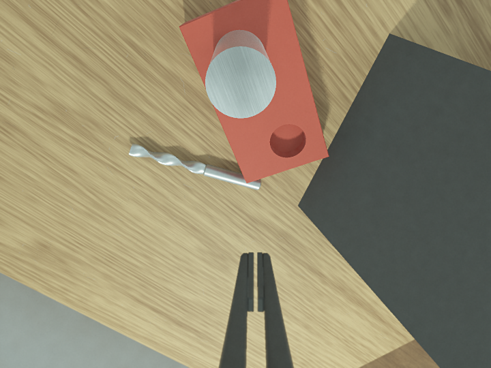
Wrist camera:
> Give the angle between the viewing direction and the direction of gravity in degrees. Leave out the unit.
31
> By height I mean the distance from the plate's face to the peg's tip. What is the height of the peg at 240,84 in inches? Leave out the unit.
2.6
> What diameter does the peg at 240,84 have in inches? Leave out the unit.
1.3
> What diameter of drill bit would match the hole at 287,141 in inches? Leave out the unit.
1.1
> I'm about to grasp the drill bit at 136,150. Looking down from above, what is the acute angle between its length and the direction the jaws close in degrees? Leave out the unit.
20
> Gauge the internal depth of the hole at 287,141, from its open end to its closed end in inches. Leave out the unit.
0.4
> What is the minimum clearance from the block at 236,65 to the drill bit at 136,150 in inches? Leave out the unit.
0.2
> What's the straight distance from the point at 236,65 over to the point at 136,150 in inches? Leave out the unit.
5.8
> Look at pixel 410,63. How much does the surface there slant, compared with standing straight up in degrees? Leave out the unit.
27
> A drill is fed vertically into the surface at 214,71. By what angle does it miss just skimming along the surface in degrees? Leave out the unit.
90
